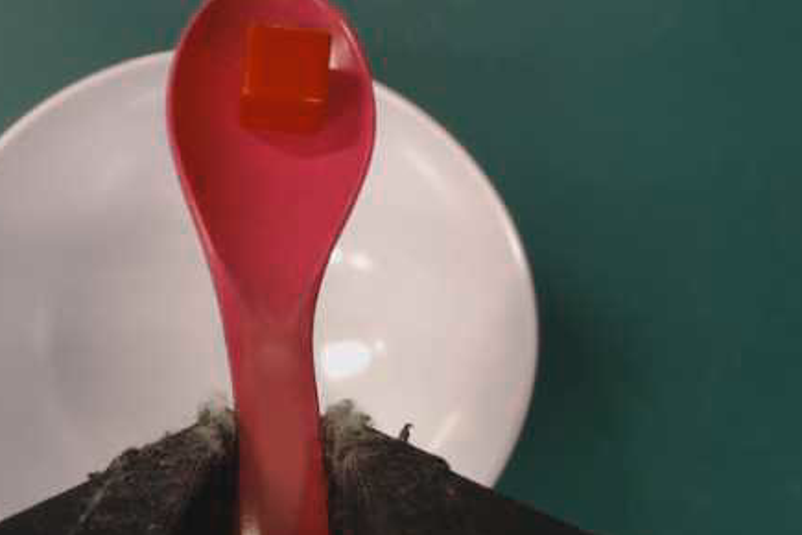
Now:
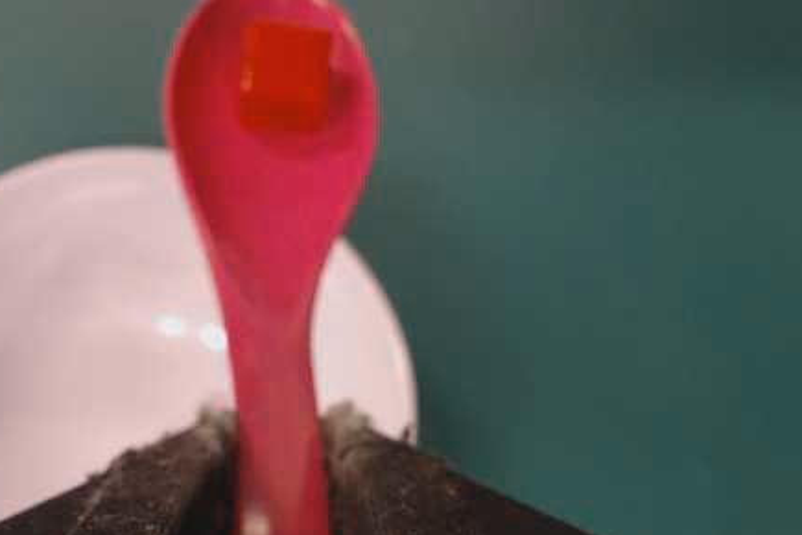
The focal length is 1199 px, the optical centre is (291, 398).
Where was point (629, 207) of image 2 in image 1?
[758, 69]
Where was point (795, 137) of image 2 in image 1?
out of view
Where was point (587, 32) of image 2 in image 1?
out of view
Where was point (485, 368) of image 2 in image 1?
[608, 262]
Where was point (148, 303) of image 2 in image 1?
hidden
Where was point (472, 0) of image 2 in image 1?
out of view
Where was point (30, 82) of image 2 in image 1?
out of view
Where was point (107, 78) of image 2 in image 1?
out of view
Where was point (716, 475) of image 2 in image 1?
out of view
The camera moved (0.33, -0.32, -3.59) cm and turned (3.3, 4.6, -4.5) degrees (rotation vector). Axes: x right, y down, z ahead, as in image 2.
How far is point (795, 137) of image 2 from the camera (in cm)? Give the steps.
In image 1: out of view, so can't triangulate
Estimated depth ≈ 48.8 cm
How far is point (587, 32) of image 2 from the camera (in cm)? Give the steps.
In image 1: out of view, so can't triangulate
Estimated depth ≈ 48.8 cm
